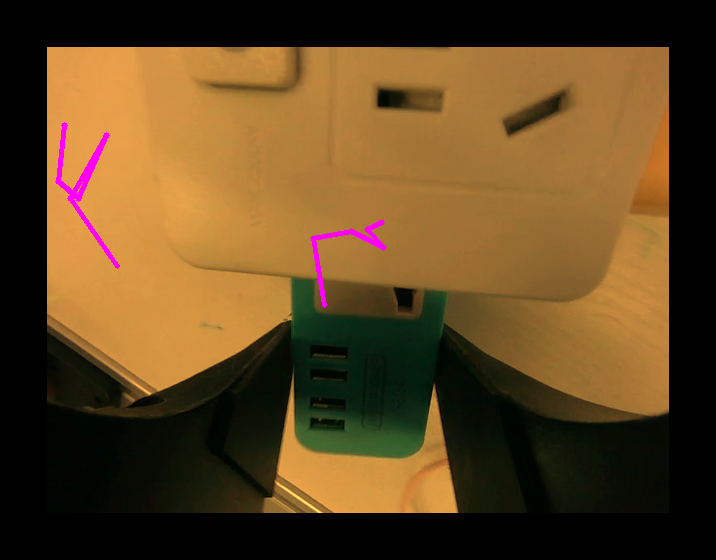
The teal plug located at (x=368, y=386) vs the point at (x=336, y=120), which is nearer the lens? The point at (x=336, y=120)
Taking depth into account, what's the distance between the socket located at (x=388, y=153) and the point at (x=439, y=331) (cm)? Approximately 6.6 cm
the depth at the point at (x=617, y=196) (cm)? Approximately 6.6 cm
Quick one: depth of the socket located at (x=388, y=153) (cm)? Approximately 6.5 cm
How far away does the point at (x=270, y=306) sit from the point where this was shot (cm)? Approximately 18.8 cm
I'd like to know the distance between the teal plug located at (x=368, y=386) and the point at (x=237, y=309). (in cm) Approximately 10.1 cm
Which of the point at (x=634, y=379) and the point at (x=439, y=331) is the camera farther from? The point at (x=634, y=379)
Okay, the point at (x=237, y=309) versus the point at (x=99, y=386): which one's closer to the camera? The point at (x=237, y=309)
